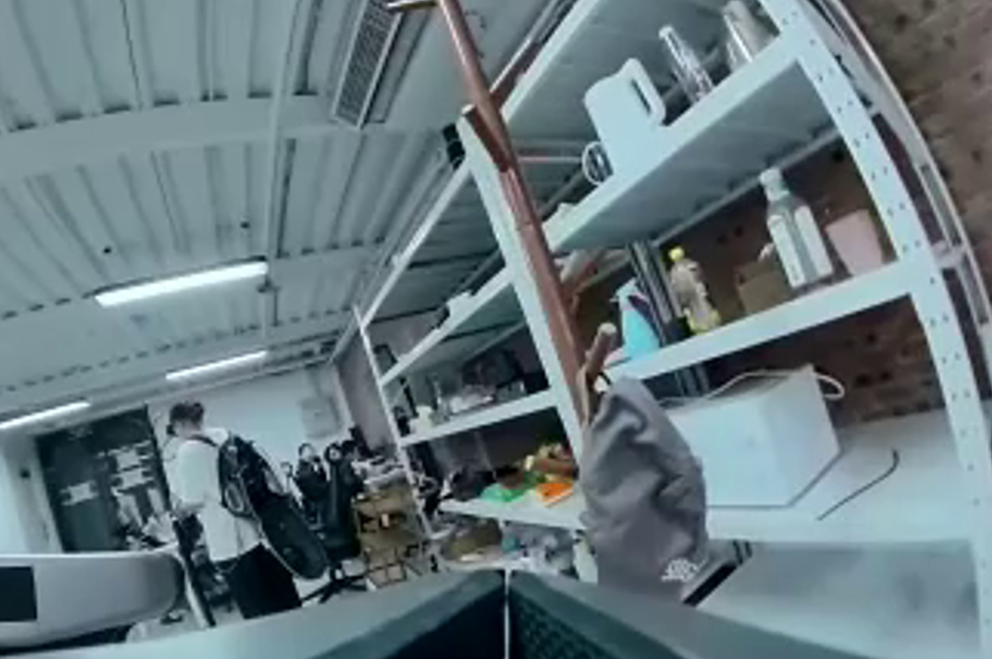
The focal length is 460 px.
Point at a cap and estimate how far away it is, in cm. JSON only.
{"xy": [642, 475], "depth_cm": 42.9}
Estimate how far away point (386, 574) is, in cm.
294.7
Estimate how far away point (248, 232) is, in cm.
329.4
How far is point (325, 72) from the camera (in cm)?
210.7
